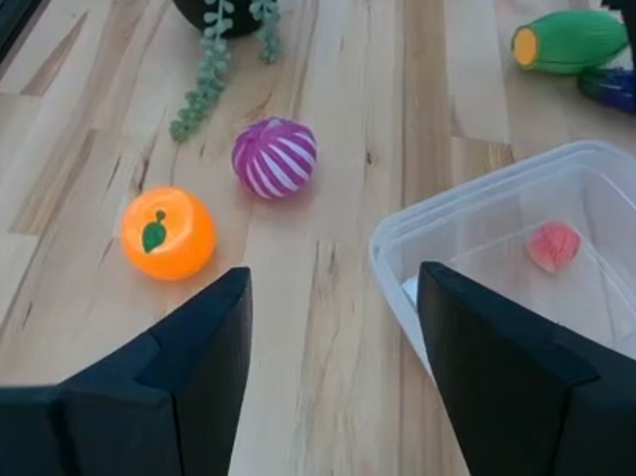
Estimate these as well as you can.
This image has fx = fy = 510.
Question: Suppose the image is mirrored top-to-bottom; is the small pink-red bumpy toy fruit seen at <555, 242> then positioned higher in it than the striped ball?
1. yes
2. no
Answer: 1

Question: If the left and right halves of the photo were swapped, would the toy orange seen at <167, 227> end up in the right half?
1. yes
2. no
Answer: 1

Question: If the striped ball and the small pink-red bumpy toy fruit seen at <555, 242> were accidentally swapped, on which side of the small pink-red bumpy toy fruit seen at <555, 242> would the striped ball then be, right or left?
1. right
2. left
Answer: 1

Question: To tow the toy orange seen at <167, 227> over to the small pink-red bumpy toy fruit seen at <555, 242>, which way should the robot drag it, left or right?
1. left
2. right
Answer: 2

